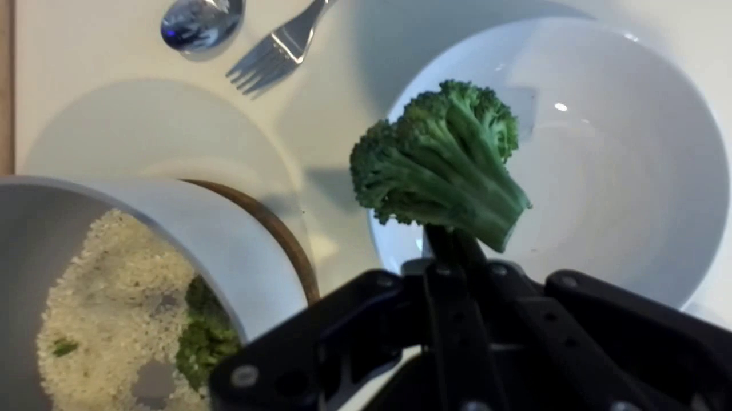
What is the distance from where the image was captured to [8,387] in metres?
0.26

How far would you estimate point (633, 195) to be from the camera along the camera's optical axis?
0.25 m

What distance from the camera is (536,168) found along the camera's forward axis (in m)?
0.26

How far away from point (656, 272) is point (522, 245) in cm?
7.2

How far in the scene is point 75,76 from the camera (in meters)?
0.28

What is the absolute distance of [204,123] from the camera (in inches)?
10.85

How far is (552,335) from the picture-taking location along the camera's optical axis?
91mm

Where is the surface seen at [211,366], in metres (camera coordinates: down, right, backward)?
(0.091, -0.090, -0.239)

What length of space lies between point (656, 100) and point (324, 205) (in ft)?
0.64

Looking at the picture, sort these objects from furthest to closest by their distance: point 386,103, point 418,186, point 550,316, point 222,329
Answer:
point 386,103, point 222,329, point 418,186, point 550,316

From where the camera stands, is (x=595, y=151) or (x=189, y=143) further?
(x=189, y=143)

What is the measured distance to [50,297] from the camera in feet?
0.91

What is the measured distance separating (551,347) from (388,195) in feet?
0.30

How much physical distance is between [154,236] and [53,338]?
0.10m

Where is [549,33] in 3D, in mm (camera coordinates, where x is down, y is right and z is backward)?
(-88, 91, -213)

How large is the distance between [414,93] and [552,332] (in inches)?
6.18

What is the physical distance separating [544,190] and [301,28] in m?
0.18

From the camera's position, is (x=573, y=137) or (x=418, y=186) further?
(x=573, y=137)

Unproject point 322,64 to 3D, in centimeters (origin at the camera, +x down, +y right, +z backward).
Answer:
(-9.0, -3.0, -26.5)

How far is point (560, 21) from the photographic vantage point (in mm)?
206

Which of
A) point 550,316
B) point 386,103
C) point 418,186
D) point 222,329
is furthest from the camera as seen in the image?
point 386,103

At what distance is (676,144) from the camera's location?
22.3 centimetres

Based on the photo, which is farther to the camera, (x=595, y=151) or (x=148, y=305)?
(x=148, y=305)
